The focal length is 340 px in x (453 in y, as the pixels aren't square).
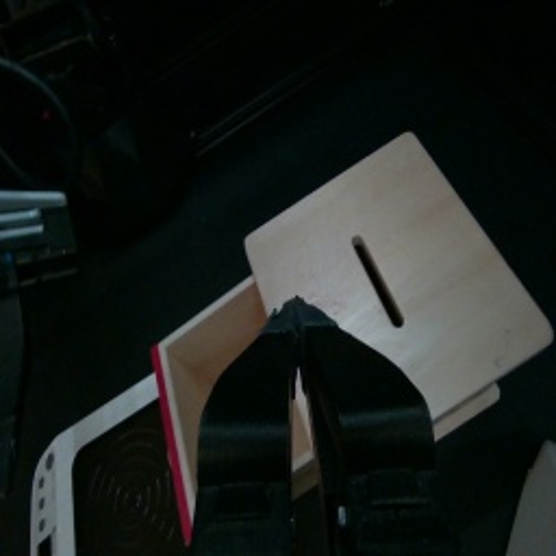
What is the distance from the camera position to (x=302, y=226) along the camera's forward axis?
261mm

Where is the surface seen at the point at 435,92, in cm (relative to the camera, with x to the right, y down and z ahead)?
(19.1, -17.0, 41.6)

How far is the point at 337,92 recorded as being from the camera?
0.46m

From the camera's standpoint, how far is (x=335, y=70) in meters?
0.47

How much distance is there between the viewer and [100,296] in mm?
424

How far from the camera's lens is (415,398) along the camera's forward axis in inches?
2.97

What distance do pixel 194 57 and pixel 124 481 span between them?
0.45m

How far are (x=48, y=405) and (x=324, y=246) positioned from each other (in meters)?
0.35

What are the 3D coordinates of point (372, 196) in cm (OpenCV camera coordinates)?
(7.0, -4.5, 25.7)

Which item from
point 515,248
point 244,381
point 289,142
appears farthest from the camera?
point 289,142

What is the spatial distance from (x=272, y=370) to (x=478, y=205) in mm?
335

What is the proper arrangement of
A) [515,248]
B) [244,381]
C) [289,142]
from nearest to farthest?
[244,381]
[515,248]
[289,142]

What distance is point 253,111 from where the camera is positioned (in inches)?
18.89

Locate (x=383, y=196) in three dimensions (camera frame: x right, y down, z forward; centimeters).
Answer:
(7.7, -4.5, 25.5)

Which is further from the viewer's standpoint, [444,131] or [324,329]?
[444,131]

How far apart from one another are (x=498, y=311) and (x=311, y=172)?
0.838 ft

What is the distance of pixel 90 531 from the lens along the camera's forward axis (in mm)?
317

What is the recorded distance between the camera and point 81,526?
320 mm

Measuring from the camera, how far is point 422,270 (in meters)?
0.23

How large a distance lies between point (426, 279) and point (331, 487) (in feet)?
0.50

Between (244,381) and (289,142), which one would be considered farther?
(289,142)

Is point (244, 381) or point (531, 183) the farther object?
point (531, 183)

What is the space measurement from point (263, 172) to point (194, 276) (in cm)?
13.2
